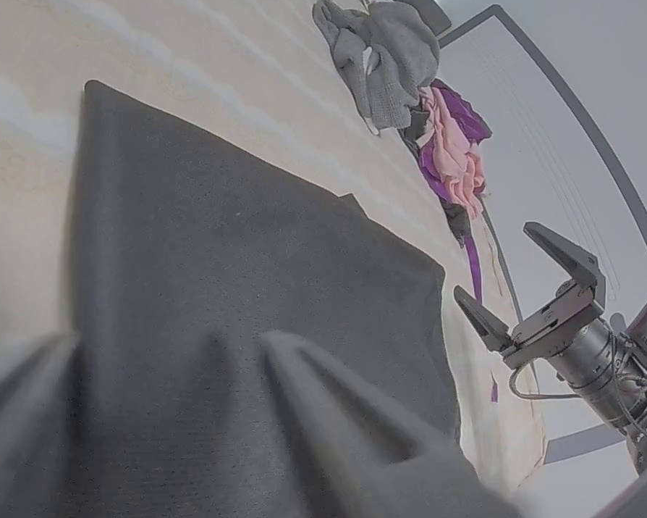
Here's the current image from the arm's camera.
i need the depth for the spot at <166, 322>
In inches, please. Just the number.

3.5

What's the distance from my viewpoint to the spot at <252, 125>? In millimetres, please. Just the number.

207

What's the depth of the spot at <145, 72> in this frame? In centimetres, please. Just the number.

14.0

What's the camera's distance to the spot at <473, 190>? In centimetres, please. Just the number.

72.8

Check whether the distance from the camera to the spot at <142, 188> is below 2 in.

no

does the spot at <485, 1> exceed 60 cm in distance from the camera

yes

